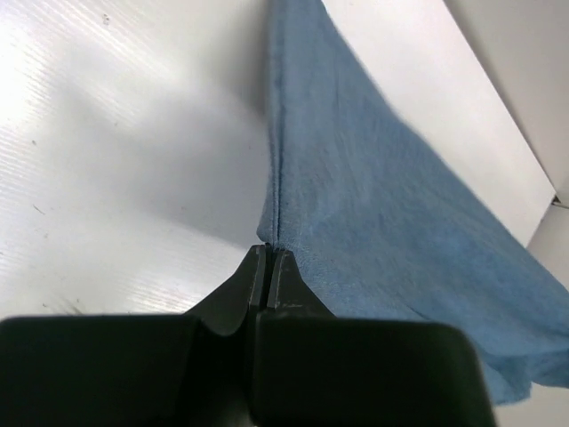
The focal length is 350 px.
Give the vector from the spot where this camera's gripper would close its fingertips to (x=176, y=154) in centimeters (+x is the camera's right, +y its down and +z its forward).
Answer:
(-10.0, -7.8, 19.2)

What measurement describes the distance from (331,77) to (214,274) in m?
0.260

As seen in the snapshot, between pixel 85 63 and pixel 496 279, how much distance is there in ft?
1.669

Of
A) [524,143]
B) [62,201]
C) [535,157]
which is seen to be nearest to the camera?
[62,201]

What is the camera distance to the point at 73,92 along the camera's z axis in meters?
0.283

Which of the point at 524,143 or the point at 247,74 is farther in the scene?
the point at 524,143

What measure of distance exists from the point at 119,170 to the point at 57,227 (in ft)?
0.240

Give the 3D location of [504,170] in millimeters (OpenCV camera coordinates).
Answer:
(431, -91, 678)

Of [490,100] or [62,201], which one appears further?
[490,100]

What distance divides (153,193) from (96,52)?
0.129m

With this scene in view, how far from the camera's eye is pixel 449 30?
485 millimetres

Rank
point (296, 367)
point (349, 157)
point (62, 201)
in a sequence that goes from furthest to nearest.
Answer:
point (349, 157) → point (62, 201) → point (296, 367)

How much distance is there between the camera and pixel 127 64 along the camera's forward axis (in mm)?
297

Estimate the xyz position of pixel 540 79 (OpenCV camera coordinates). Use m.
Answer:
(0.380, -0.204, 0.513)

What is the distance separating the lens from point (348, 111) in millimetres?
413

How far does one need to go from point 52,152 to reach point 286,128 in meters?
0.214

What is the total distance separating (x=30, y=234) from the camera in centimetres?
29.8

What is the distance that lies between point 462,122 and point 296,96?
0.339m

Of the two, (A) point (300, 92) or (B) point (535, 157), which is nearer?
(A) point (300, 92)

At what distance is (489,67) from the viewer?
54.9 centimetres

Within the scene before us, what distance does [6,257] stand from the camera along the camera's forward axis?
29.4 cm

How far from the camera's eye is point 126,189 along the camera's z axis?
0.327m

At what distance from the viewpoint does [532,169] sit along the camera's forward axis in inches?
29.10

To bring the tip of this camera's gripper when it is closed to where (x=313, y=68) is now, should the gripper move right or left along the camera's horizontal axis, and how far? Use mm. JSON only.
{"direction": "right", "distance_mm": 37}

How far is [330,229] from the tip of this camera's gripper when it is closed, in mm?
250

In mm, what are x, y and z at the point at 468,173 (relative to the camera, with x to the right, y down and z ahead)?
(326, -77, 614)

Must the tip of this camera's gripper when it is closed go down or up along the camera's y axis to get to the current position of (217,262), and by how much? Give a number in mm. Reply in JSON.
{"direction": "down", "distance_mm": 36}
